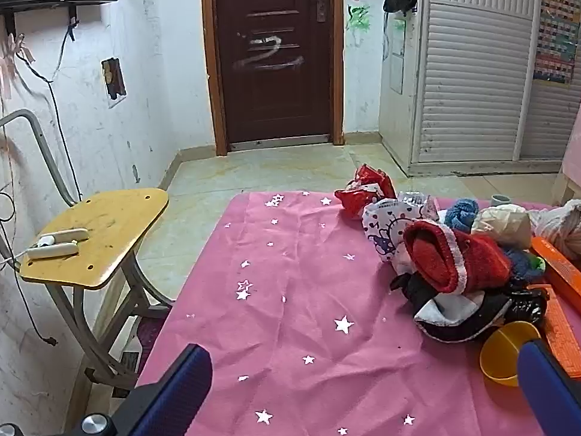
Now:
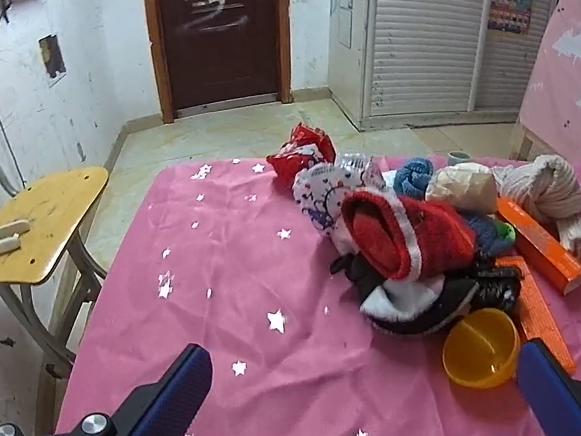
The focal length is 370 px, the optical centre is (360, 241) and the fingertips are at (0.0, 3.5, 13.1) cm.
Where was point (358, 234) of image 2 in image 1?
[416, 256]
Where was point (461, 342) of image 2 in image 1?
[496, 347]
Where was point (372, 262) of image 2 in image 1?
[427, 278]
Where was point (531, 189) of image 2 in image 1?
[561, 229]
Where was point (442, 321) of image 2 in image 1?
[481, 329]
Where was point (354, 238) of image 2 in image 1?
[413, 259]
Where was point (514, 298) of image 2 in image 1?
[541, 314]
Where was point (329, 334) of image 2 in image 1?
[386, 338]
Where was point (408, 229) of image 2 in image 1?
[457, 253]
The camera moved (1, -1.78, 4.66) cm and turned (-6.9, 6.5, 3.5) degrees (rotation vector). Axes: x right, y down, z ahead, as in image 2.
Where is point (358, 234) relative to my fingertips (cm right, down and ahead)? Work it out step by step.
Same point in image 1: (416, 256)
Lens distortion: small
Without the rotation = (416, 256) rotated by (6.9, -6.5, -3.5) degrees = (373, 209)
Shift in y = 209 − 234 = -25 px
Pixels from centre = 209 − 241 = -32 px
Depth = (focal length × move down − pixels from centre × move ahead) ÷ shift = (370 × (-1.78) − (-32) × 4.66) ÷ (-25) = (-658.6 − (-149.12)) ÷ (-25) = -509.48 ÷ (-25) = 20.4 cm
Right of the camera = (x − centre x) × depth ÷ focal length = (358 − 360) × 20.4 ÷ 370 = -0.1 cm
Down from the camera = (y − centre y) × depth ÷ focal length = (234 − 241) × 20.4 ÷ 370 = -0.4 cm
From the fingertips = (right, down, depth) − fingertips = (-0.1, -0.4, 20.4) − (0.0, 3.5, 13.1) = (-0.1, -3.9, 7.3) cm
If I closed now, would that point be between the fingertips? no
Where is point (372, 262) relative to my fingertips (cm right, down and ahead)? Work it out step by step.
Same point in image 1: (427, 278)
Lens distortion: small
Without the rotation = (427, 278) rotated by (6.9, -6.5, -3.5) degrees = (385, 230)
Shift in y = 230 − 262 = -32 px
Pixels from centre = 230 − 241 = -11 px
Depth = (focal length × move down − pixels from centre × move ahead) ÷ shift = (370 × (-1.78) − (-11) × 4.66) ÷ (-32) = (-658.6 − (-51.26)) ÷ (-32) = -607.34 ÷ (-32) = 19.0 cm
Right of the camera = (x − centre x) × depth ÷ focal length = (372 − 360) × 19.0 ÷ 370 = 0.6 cm
Down from the camera = (y − centre y) × depth ÷ focal length = (262 − 241) × 19.0 ÷ 370 = 1.1 cm
From the fingertips = (right, down, depth) − fingertips = (0.6, 1.1, 19.0) − (0.0, 3.5, 13.1) = (0.6, -2.4, 5.9) cm
If I closed now, would that point be between the fingertips? no
